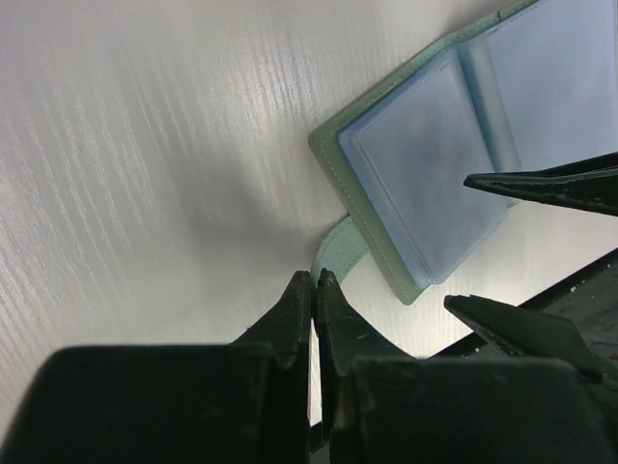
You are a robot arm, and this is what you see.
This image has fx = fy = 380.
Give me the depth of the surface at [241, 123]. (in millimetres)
137
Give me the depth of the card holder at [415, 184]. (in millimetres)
171
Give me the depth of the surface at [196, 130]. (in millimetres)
131
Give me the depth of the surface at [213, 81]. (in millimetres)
129
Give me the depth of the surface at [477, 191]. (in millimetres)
189
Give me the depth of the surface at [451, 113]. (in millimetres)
169
